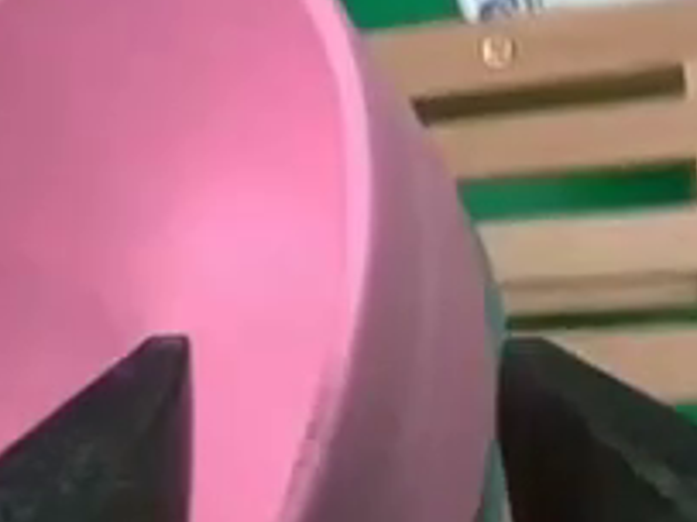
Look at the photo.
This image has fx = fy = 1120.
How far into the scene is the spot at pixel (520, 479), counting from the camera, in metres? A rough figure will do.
Depth: 0.10 m.
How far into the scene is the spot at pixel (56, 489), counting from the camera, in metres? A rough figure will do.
Depth: 0.07 m.
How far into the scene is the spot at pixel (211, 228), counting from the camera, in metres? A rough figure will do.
Depth: 0.22 m.
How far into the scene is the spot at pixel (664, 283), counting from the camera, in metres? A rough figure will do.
Depth: 0.24 m.
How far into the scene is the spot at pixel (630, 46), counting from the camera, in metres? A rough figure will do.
Depth: 0.26 m.
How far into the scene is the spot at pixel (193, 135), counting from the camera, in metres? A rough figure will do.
Depth: 0.22 m.
